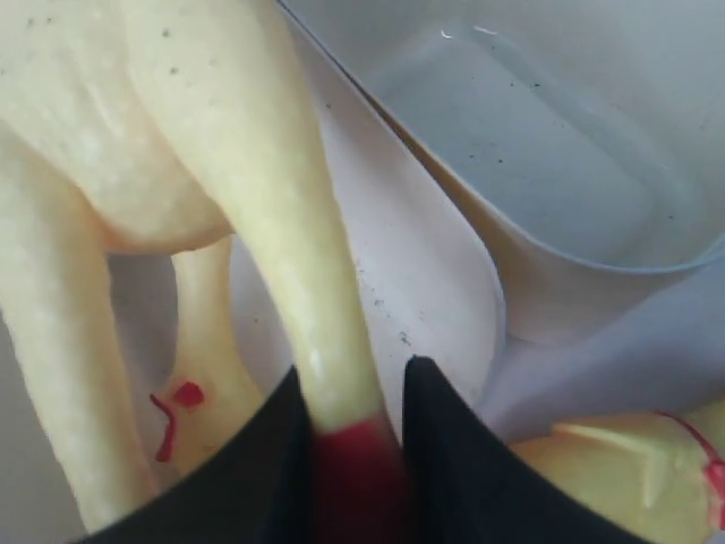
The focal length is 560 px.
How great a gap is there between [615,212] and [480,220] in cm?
18.1

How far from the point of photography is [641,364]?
306mm

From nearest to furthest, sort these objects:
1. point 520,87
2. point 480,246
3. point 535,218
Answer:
point 480,246 → point 535,218 → point 520,87

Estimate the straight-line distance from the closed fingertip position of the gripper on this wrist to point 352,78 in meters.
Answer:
0.143

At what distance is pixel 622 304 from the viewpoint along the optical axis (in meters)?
0.217

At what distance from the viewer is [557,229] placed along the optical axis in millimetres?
347

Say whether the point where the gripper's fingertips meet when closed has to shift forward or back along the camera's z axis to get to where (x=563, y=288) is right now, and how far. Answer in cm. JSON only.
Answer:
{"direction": "forward", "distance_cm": 9.3}

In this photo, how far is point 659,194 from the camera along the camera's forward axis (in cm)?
35.0

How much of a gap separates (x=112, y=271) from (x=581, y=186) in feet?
0.995

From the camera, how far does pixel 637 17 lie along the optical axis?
312 millimetres

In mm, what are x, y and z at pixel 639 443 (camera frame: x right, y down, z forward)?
(113, 80, 230)

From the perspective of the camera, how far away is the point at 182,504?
0.064 metres

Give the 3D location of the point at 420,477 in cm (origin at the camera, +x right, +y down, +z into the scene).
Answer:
(0.8, 3.0, 7.3)

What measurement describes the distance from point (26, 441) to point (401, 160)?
0.900 ft

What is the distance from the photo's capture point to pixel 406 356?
0.317 metres

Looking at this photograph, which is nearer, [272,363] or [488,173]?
[272,363]

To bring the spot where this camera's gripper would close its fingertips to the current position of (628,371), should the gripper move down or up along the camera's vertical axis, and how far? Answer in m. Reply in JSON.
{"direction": "down", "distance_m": 0.036}

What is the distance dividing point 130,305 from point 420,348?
0.594 feet

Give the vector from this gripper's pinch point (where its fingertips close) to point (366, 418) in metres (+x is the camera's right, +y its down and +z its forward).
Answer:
(-0.001, -0.004, -0.029)

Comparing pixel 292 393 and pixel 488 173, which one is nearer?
pixel 292 393

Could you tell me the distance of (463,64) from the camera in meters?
0.405

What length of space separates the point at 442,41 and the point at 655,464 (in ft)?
1.009

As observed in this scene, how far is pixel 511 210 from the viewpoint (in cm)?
35.4

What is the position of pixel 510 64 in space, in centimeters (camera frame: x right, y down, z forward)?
(10.6, -13.0, 39.9)

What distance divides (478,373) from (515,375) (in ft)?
0.485

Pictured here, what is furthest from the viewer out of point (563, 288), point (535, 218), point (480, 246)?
point (535, 218)

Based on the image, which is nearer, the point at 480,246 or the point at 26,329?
the point at 26,329
